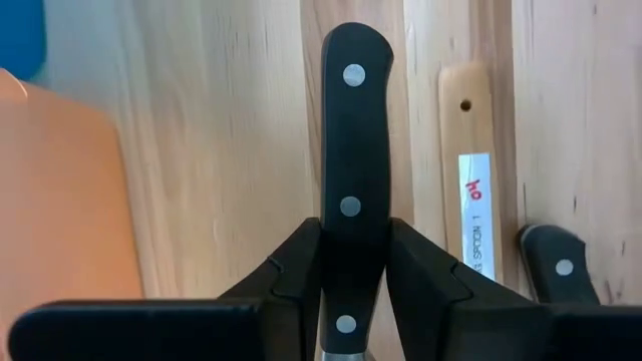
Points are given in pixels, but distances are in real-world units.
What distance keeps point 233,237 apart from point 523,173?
133 millimetres

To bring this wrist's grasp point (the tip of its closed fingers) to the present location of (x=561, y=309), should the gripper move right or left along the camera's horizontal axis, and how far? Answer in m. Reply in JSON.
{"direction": "right", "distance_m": 0.016}

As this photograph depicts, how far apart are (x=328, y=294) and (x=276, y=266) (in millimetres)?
32

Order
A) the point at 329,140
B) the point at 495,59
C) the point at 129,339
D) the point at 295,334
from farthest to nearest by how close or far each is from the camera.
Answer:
1. the point at 495,59
2. the point at 329,140
3. the point at 295,334
4. the point at 129,339

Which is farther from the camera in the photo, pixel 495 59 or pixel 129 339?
pixel 495 59

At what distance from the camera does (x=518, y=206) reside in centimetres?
14.1

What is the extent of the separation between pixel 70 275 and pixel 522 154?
0.183m

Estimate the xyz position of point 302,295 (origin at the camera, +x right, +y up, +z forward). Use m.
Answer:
(-0.004, -0.022, 0.065)

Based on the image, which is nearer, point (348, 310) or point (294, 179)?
point (348, 310)

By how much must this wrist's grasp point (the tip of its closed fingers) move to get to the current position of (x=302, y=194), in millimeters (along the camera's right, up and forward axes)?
(-20, 15, 39)

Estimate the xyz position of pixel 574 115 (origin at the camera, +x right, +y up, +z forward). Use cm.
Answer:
(10.7, 2.9, 13.7)

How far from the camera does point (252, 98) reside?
147mm

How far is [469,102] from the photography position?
0.136 meters

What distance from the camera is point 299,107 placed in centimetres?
14.6

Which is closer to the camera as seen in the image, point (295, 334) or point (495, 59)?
point (295, 334)

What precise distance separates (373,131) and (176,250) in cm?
11.5

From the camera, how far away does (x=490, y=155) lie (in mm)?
134

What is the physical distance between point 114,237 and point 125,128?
5.1 cm

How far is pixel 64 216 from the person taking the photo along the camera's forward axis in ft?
0.375

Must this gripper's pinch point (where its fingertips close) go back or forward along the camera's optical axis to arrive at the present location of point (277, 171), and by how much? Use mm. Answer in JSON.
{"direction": "forward", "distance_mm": 39}

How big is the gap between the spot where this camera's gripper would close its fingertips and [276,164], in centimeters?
5.7

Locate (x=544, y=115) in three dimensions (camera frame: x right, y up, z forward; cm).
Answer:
(9.5, 2.9, 13.8)

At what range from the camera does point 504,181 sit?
0.141m

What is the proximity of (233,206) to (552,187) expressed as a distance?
142 mm

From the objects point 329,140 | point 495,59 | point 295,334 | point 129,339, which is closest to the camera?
point 129,339

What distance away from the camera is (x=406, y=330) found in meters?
0.081

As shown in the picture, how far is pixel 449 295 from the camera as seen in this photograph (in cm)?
6.1
